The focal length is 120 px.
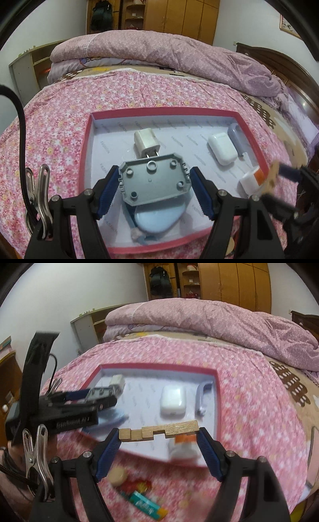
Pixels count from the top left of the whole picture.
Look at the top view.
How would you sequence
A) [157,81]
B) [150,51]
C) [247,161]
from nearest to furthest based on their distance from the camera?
[247,161], [157,81], [150,51]

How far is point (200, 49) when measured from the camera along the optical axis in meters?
0.530

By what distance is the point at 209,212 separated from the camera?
0.211 ft

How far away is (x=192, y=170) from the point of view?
0.108m

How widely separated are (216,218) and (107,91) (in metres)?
0.314

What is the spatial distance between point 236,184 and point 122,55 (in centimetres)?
64.1

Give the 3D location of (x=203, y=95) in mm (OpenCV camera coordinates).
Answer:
(152, -129, 344)

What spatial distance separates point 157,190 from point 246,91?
28.43 inches

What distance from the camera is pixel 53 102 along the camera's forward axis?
0.235 metres

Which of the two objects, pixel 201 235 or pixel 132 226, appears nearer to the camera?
pixel 201 235

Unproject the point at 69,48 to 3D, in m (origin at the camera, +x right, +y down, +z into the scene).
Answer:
(-0.458, -0.473, 0.404)

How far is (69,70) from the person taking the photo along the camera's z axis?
46.8cm

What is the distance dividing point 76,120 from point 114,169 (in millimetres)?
149

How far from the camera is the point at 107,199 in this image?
3.13 inches

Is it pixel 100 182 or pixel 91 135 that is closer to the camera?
pixel 100 182

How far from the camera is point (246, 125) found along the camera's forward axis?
0.636ft

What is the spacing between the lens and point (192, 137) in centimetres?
19.2

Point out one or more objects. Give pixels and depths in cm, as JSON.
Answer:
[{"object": "red tray", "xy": [165, 111], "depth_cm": 18.7}, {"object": "floral bedspread", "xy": [59, 128], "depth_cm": 16.8}, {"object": "blue case", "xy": [159, 221], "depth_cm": 9.8}, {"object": "grey plastic plate", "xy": [153, 182], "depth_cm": 10.8}]
